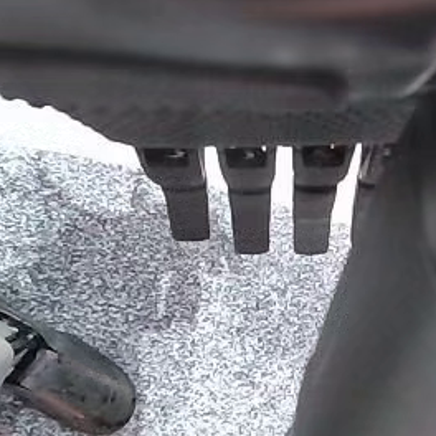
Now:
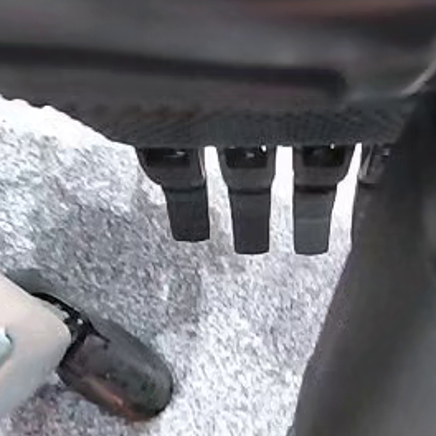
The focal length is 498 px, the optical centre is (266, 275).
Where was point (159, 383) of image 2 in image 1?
[120, 395]
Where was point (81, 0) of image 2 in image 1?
on the gripper
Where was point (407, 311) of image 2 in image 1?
on the gripper
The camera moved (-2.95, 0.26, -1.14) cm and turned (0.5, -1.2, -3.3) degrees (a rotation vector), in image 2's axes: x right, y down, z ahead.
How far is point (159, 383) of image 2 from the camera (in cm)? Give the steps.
In image 1: (120, 395)
Lens distortion: small
Corrected for the turn = (120, 395) rotated by (-0.5, 1.2, 3.3) degrees = (124, 391)
Parallax in x = 124 - 159 = -35 px
Pixels from centre = 124 - 266 = -142 px
Depth = (focal length * move right - pixels from centre * move ahead) / parallax = (498 * (-2.95) - (-142) * (-1.14)) / (-35) = (-1469.1 - 161.88) / (-35) = -1630.98 / (-35) = 46.6 cm
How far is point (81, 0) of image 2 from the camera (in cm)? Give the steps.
In image 1: it moves with the camera, so can't triangulate
Depth ~ 5.1 cm
